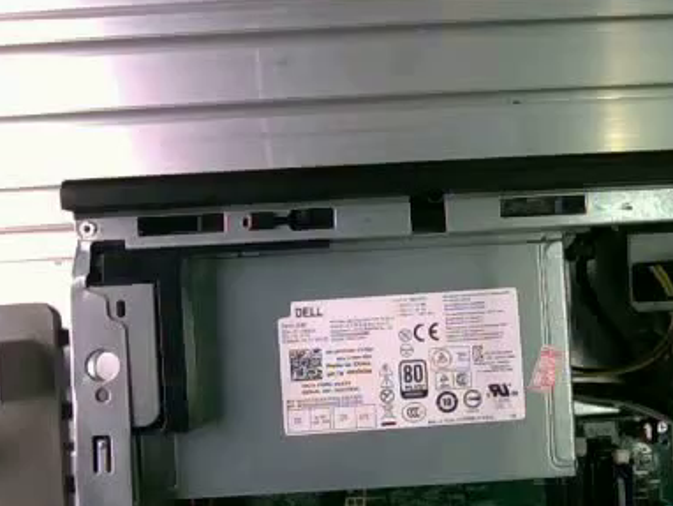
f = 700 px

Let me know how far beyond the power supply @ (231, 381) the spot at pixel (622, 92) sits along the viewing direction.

About 16.1 cm

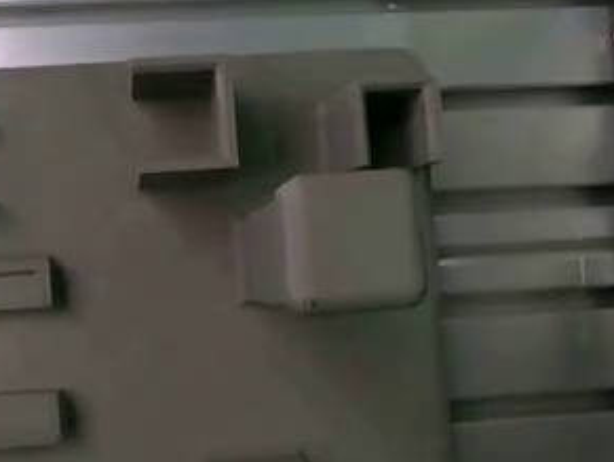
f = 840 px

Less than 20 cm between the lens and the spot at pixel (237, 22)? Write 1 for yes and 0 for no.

0

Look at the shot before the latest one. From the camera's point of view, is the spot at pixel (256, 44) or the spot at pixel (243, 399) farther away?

The spot at pixel (256, 44)

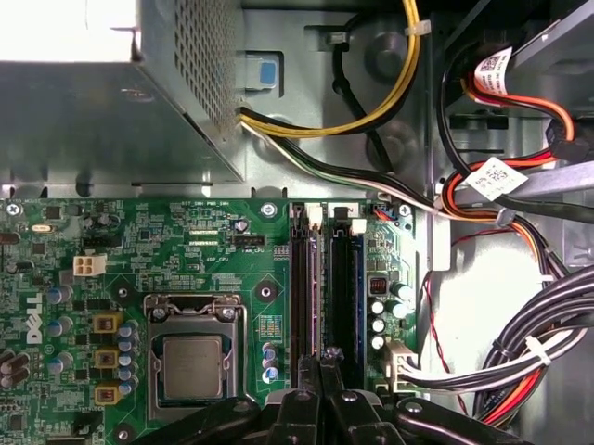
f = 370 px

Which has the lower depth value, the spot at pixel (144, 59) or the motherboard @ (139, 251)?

The spot at pixel (144, 59)

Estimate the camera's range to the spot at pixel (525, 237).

About 17.5 cm

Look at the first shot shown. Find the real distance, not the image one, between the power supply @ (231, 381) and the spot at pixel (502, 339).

About 8.8 cm

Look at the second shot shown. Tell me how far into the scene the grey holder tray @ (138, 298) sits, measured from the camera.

About 29.9 cm

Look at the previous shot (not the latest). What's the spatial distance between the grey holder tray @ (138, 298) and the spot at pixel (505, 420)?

About 14.8 cm

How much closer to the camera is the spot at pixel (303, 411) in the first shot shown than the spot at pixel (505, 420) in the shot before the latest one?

11.1 cm

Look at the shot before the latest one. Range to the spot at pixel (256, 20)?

About 32.2 cm

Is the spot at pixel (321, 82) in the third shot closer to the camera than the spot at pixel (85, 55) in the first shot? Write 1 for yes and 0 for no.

1

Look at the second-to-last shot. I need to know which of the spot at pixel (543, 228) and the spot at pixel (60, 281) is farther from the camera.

The spot at pixel (543, 228)

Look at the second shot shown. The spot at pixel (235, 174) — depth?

About 30.9 cm

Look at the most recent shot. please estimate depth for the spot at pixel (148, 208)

About 19.4 cm

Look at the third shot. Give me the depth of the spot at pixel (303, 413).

About 8.9 cm

